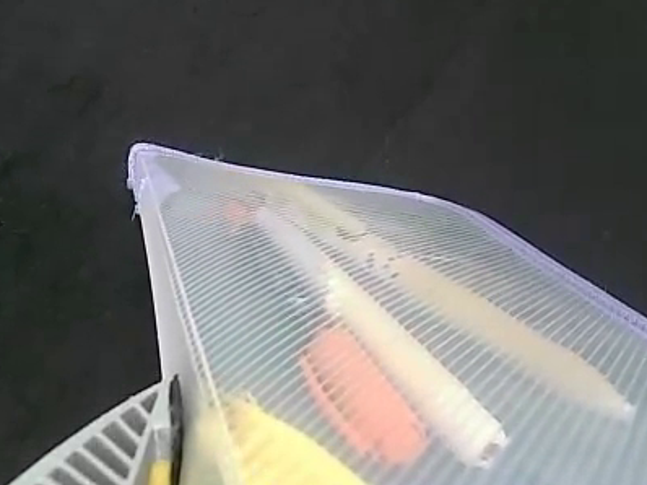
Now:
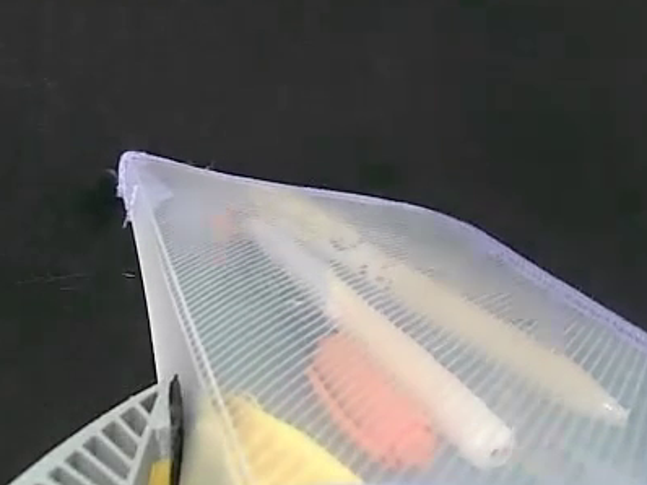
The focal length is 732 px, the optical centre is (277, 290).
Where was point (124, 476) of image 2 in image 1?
on the gripper
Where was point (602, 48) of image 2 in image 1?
out of view
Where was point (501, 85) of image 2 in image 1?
out of view
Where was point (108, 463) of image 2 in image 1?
on the gripper
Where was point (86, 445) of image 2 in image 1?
on the gripper
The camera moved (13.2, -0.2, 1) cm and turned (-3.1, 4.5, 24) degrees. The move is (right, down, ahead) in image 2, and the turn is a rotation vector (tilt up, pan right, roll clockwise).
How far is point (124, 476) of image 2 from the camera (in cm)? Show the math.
Same point in image 1: it moves with the camera, so can't triangulate
Depth ≈ 11.0 cm
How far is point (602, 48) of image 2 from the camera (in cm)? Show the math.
Same point in image 1: out of view, so can't triangulate
Depth ≈ 34.9 cm
